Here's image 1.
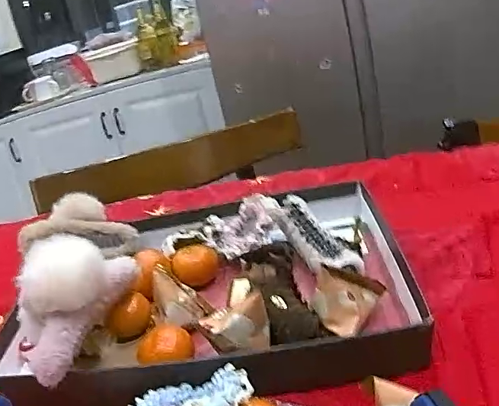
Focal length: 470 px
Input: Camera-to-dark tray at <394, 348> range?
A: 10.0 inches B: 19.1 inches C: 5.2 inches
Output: A
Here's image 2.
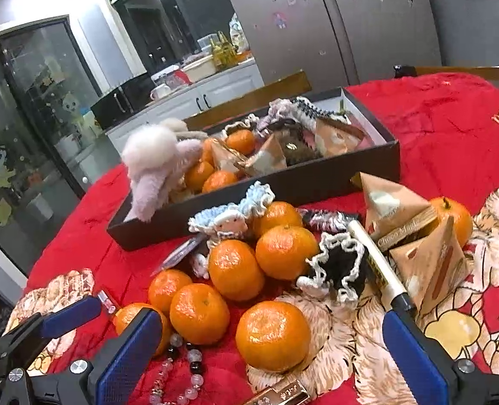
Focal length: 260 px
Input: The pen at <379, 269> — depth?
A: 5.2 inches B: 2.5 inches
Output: A
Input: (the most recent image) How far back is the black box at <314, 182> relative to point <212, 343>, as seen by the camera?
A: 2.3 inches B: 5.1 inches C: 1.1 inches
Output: A
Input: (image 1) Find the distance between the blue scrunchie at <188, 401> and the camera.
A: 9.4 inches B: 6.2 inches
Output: A
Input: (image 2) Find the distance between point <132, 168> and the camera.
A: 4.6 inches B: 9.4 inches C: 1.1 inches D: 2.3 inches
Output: B
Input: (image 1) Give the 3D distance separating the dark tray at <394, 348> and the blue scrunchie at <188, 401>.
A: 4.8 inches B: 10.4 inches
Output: A
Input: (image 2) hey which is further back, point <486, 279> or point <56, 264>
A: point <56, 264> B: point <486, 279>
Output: A
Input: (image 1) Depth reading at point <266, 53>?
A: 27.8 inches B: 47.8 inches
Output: B
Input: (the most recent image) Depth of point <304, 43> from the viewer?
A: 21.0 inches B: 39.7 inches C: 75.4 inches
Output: B
